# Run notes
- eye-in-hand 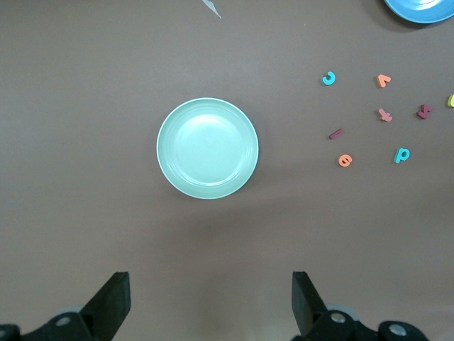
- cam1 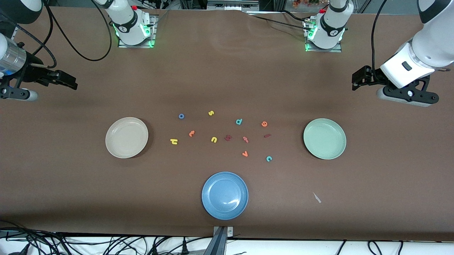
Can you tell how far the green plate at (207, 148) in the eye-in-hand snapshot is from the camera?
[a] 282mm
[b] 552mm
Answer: [b]
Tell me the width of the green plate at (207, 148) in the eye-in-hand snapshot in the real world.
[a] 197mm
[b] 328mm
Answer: [a]
